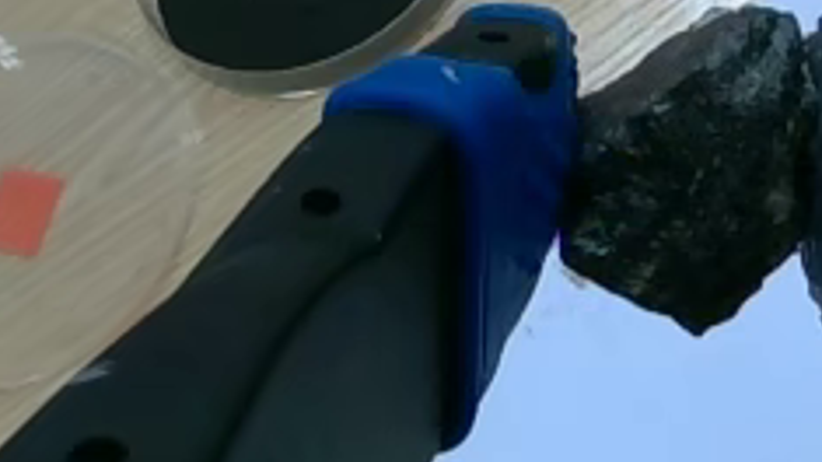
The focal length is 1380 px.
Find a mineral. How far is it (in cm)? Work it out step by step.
Position in the image: (687, 173)
Edge pixels: (580, 150), (808, 181)
Apparent size = sqrt((808 - 580)^2 + (181 - 150)^2) = 230 px
Real size: about 2.2 cm
Depth = focal length * real size / apparent size = 1380 * 2.2 / 230 = 13.2 cm
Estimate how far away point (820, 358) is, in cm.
27.0
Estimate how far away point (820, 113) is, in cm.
12.8
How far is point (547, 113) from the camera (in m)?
0.125
